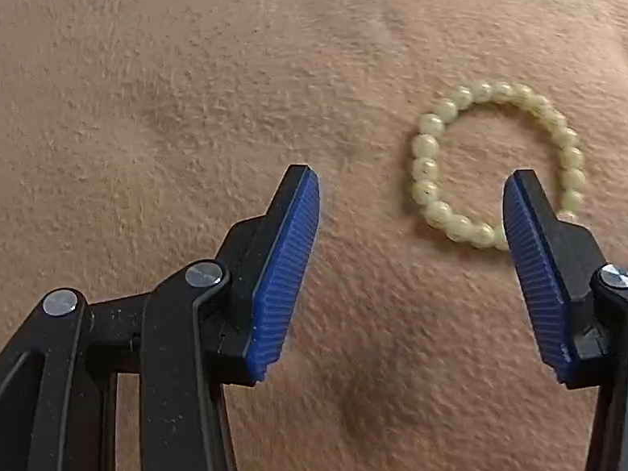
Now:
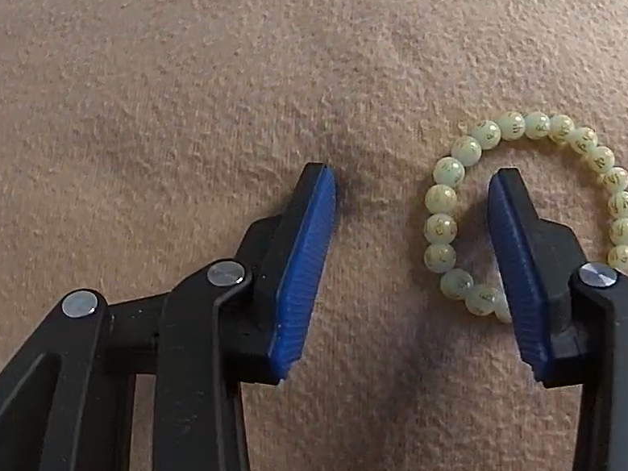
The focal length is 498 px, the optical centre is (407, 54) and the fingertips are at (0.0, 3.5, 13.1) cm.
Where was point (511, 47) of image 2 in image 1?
[480, 31]
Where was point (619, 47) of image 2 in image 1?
[572, 34]
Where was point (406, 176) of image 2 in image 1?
[397, 128]
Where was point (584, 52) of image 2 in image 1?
[541, 37]
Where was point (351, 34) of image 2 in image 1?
[349, 16]
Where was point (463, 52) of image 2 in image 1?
[440, 34]
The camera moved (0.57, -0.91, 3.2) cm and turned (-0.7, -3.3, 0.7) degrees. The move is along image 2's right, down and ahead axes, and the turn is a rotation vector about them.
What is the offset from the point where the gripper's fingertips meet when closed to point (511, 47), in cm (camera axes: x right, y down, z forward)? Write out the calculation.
In image 1: (480, 31)
Lens distortion: small
Without the rotation = (480, 31) rotated by (0.7, 3.3, -0.7) degrees = (509, 24)
Parallax in y = 24 - 47 = -23 px
Pixels from centre = 24 - 54 = -30 px
Depth = (focal length × move down - pixels from centre × move ahead) / parallax = (498 × (-0.91) - (-30) × 3.2) / (-23) = (-453.18 - (-96)) / (-23) = -357.18 / (-23) = 15.5 cm
Right of the camera = (x - centre x) × depth / focal length = (511 - 407) × 15.5 / 498 = 3.2 cm
Down from the camera = (y - centre y) × depth / focal length = (47 - 54) × 15.5 / 498 = -0.2 cm
From the fingertips = (right, down, depth) - fingertips = (3.2, -0.2, 15.5) - (0.0, 3.5, 13.1) = (3.2, -3.7, 2.4) cm
Between the fingers? no
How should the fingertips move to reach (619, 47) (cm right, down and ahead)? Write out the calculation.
In image 1: (572, 34)
Lens distortion: large, but it mostly cancels out here
Without the rotation = (572, 34) rotated by (0.7, 3.3, -0.7) degrees = (604, 25)
Parallax in y = 25 - 47 = -22 px
Pixels from centre = 25 - 54 = -29 px
Depth = (focal length × move down - pixels from centre × move ahead) / parallax = (498 × (-0.91) - (-29) × 3.2) / (-22) = (-453.18 - (-92.8)) / (-22) = -360.38 / (-22) = 16.4 cm
Right of the camera ≈ 7.5 cm
Down from the camera ≈ -0.3 cm
From the fingertips = (right, down, depth) - fingertips = (7.5, -0.3, 16.4) - (0.0, 3.5, 13.1) = (7.5, -3.8, 3.3) cm
Between the fingers? no
